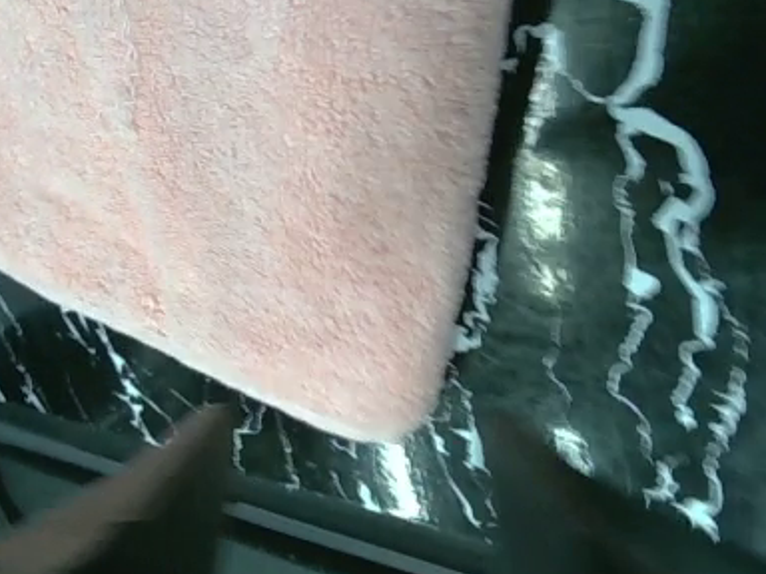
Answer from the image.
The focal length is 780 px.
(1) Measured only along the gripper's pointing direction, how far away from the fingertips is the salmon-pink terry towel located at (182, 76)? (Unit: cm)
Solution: 8.9
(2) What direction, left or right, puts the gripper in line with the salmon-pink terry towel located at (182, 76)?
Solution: left
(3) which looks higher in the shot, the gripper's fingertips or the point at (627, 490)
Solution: the gripper's fingertips
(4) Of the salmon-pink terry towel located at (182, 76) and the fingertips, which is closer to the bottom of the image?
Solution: the fingertips
